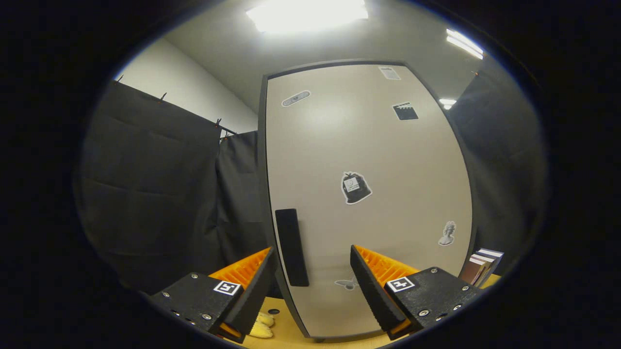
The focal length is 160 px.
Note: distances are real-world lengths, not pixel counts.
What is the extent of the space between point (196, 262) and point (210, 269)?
10.4cm

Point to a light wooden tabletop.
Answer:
(286, 334)

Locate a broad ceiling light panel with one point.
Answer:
(308, 14)

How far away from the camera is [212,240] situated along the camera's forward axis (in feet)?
2.525

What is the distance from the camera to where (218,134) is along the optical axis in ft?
3.623

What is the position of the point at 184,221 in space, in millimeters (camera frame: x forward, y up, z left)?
(665, -270, 758)

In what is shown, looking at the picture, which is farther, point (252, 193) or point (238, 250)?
point (252, 193)

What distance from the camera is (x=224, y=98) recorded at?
1486 millimetres

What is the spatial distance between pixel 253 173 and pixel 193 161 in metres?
0.455

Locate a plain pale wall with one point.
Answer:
[179, 82]

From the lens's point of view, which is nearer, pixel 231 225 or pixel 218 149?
pixel 231 225

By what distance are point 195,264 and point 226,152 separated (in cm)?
94.5

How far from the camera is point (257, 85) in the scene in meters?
1.684

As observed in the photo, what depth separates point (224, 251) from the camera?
0.787m

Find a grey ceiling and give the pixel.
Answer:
[233, 43]

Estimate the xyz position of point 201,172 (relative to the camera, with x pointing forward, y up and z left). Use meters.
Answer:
(0.880, 0.066, 0.767)

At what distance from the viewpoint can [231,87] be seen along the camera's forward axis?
1.561 m

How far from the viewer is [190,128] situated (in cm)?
83.2

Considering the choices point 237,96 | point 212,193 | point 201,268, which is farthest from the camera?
point 237,96

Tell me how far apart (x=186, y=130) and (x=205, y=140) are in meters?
0.201

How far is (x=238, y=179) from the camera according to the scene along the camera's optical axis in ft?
3.313
